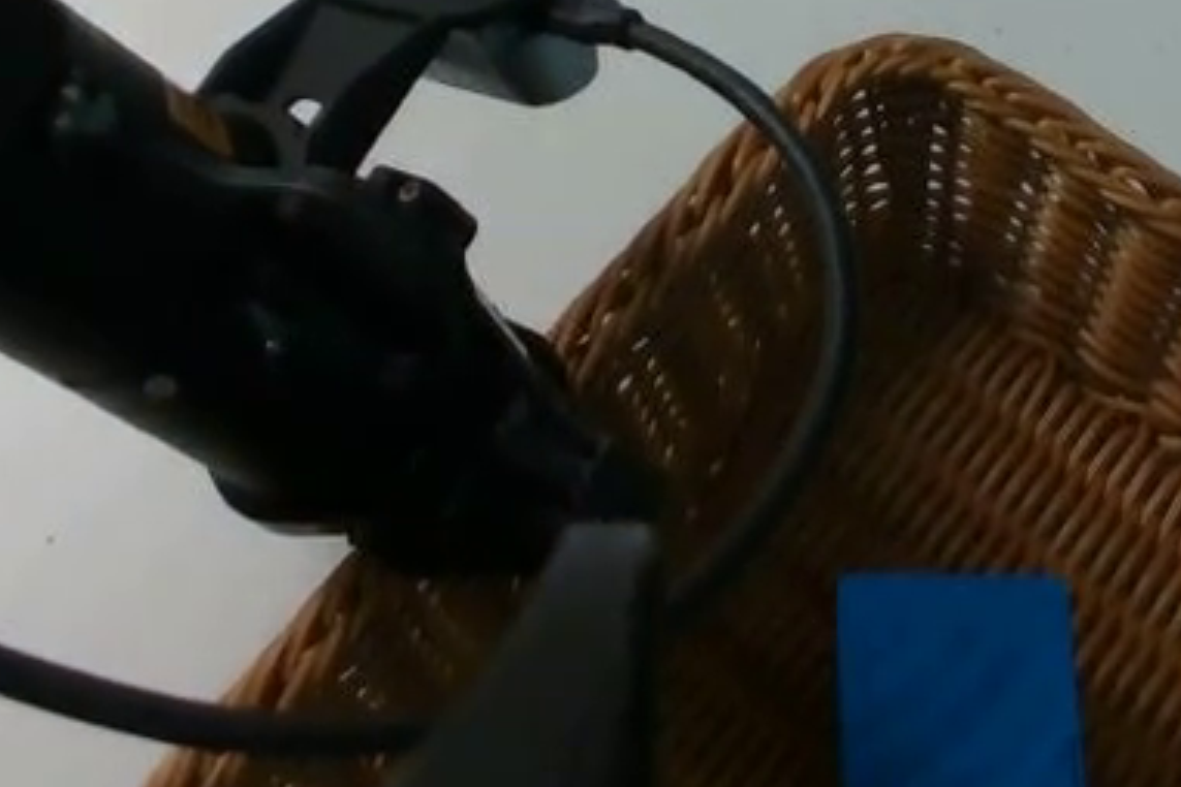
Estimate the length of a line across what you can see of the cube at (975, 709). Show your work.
True size ≈ 4.7 cm
Opposite edges: (838, 709), (1083, 709)
Apparent size = 1083 − 838 = 245 px
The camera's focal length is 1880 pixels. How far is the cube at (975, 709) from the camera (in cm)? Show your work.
Distance = focal length × true size ÷ apparent size = 1880 × 4.7 ÷ 245 = 36.1 cm
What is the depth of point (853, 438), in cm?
45.2
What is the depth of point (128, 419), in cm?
32.7
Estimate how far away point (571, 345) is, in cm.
40.3
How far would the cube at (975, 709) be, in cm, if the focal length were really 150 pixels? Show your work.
Distance = focal length × true size ÷ apparent size = 150 × 4.7 ÷ 245 = 2.9 cm
